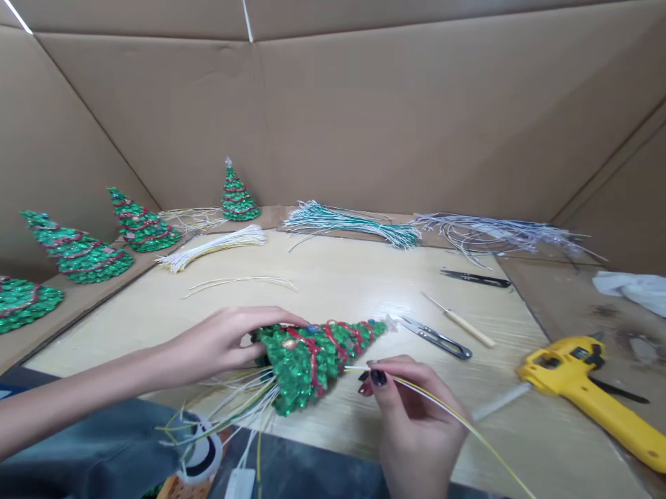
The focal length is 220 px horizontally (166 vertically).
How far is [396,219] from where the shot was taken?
1.940ft

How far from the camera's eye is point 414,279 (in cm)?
40.3

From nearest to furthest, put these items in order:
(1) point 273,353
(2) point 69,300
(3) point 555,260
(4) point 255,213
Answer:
(1) point 273,353
(2) point 69,300
(3) point 555,260
(4) point 255,213

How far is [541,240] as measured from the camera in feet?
1.687

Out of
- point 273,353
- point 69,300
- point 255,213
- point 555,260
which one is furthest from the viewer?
point 255,213

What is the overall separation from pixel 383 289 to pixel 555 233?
0.454m

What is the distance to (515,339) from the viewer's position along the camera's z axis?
1.022 feet

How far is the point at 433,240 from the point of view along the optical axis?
0.510 m

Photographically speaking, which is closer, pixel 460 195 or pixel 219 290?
pixel 219 290

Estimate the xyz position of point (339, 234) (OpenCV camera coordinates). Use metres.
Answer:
(0.013, -0.046, 0.519)

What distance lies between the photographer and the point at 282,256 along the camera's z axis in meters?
0.449

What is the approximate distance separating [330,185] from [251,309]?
0.530 meters

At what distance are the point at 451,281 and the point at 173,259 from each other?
525 mm

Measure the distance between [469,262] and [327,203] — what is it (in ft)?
1.310

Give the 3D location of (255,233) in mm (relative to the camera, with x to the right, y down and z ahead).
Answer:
(-185, -52, 500)

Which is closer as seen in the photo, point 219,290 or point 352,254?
point 219,290

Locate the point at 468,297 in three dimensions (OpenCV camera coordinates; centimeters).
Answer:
(21.3, 10.2, 36.8)

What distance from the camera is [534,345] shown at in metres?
0.308

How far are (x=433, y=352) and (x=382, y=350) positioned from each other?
2.48 inches

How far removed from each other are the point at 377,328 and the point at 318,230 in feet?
1.095

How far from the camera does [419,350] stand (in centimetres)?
29.0

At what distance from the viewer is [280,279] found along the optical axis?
39.1cm

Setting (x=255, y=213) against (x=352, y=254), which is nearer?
(x=352, y=254)
